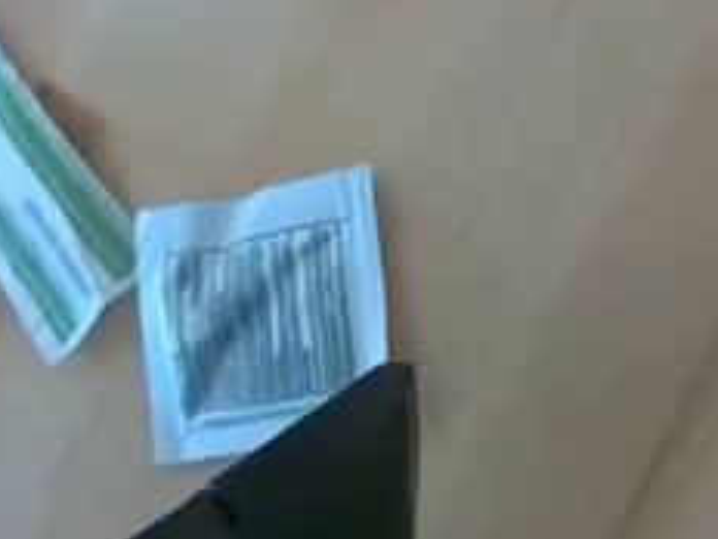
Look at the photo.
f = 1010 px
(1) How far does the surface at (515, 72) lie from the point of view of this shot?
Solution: 19.6 cm.
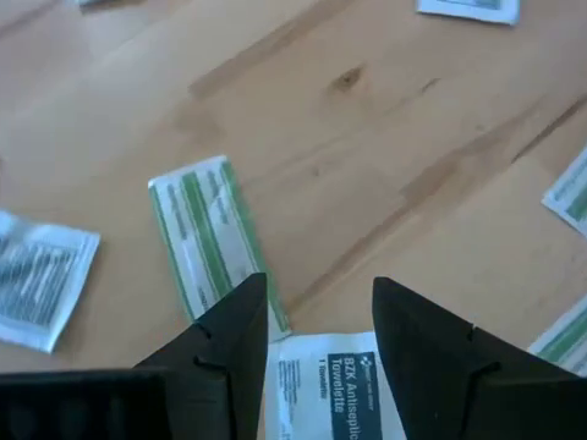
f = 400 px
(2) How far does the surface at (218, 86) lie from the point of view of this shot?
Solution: 20.2 cm.
